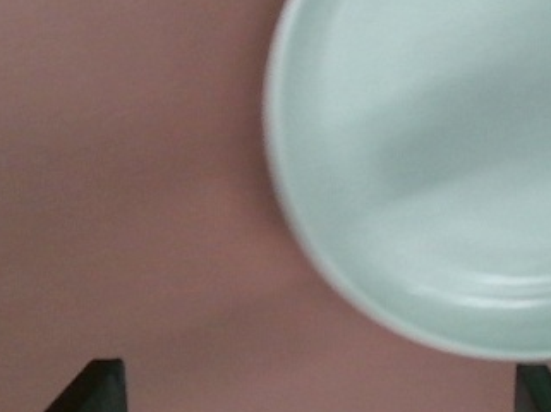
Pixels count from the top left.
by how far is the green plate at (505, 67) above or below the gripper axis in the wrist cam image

7.5 cm up.

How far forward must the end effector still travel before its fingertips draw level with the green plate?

8.1 cm.

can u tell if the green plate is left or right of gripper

Right.

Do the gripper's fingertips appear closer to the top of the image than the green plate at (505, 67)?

No.

